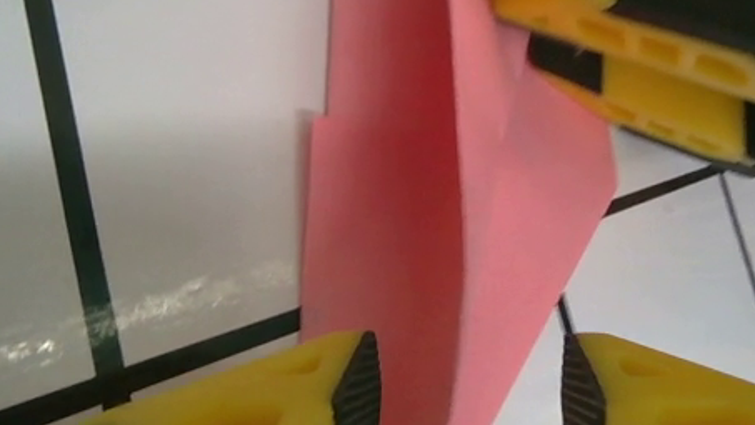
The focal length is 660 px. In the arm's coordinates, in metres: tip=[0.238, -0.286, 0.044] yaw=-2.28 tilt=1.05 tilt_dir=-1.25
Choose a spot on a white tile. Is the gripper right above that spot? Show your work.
White tile: pixel (7, 317)
Spot straight below the gripper: (333, 366)
Offset right in the picture ≈ -0.052 m
Offset up in the picture ≈ 0.005 m
Picture right, in the arm's axes = (cos(yaw), sin(yaw)) = (cos(-2.28), sin(-2.28)) = (-0.651, -0.759)
Picture up, in the arm's axes = (-sin(yaw), cos(yaw)) = (0.759, -0.651)
Move = offset right · picture right + offset up · picture up = -0.052 · (-0.651, -0.759) + 0.005 · (0.759, -0.651) = (0.038, 0.036) m
Goal = tip + move = (0.238, -0.286) + (0.038, 0.036) = (0.276, -0.250) m
Length of the move = √(0.038² + 0.036²) = 0.052 m
Lined up (within 0.02 m)? 0.052 ≥ 0.02, so no
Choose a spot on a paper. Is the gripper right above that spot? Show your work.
Paper: pixel (410, 260)
Spot straight below the gripper: (333, 366)
Offset right in the picture ≈ 0.016 m
Offset up in the picture ≈ 0.021 m
Picture right, in the arm's axes = (cos(yaw), sin(yaw)) = (cos(-2.28), sin(-2.28)) = (-0.651, -0.759)
Picture up, in the arm's axes = (-sin(yaw), cos(yaw)) = (0.759, -0.651)
Move = offset right · picture right + offset up · picture up = 0.016 · (-0.651, -0.759) + 0.021 · (0.759, -0.651) = (0.006, -0.026) m
Goal = tip + move = (0.238, -0.286) + (0.006, -0.026) = (0.244, -0.312) m
Length of the move = √(0.006² + (-0.026)²) = 0.027 m
Lined up (within 0.02 m)? 0.027 ≥ 0.02, so no
